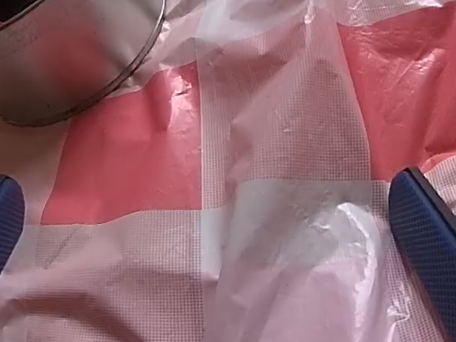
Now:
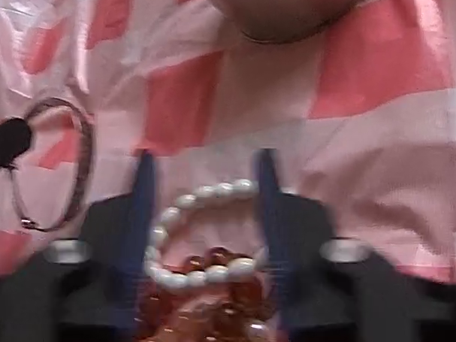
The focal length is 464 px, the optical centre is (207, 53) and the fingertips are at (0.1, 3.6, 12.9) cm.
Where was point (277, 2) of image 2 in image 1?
[22, 81]
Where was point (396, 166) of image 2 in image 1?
[128, 290]
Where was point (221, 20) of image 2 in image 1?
out of view
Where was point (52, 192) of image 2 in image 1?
out of view
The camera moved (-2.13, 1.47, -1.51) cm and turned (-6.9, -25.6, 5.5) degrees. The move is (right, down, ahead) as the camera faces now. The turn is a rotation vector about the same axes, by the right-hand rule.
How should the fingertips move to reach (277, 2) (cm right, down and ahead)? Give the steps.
Match in image 1: (22, 81)
Lens distortion: too large to triangulate
Depth by eye ≈ 19.1 cm
Right of the camera = (x - centre x) · depth / focal length = (277 - 207) · 19.1 / 464 = 2.9 cm
Down from the camera = (y - centre y) · depth / focal length = (2 - 53) · 19.1 / 464 = -2.1 cm
From the fingertips = (right, down, depth) - fingertips = (2.9, -2.1, 19.1) - (0.1, 3.6, 12.9) = (2.8, -5.7, 6.2) cm
Between the fingers? no
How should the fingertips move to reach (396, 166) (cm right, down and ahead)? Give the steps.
Match in image 1: (128, 290)
Lens distortion: too large to triangulate
Depth by eye ≈ 12.8 cm
Right of the camera ≈ 5.7 cm
Down from the camera ≈ 3.4 cm
From the fingertips = (right, down, depth) - fingertips = (5.7, 3.4, 12.8) - (0.1, 3.6, 12.9) = (5.6, -0.2, -0.1) cm
Between the fingers? no
